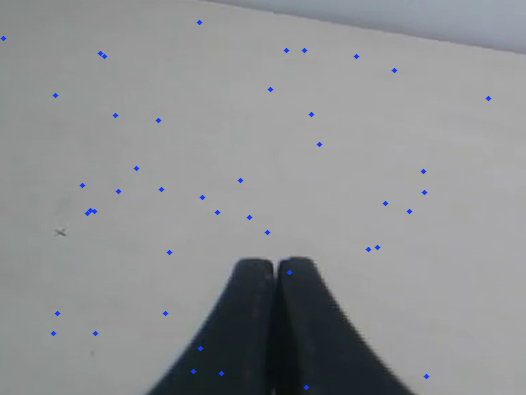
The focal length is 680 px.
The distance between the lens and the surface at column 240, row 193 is 514 millimetres.
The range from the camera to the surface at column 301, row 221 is 490 millimetres.
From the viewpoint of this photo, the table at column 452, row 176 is 533 millimetres away.
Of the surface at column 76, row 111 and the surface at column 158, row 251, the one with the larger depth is the surface at column 76, row 111.
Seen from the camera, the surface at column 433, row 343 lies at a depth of 414 millimetres.
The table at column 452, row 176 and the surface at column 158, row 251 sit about 235 millimetres from each other.
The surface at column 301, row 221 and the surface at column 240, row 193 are 54 millimetres apart.
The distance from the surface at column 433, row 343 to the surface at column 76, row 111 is 359 millimetres.
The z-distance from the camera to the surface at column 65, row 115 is 589 millimetres.
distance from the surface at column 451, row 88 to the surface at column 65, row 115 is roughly 355 millimetres
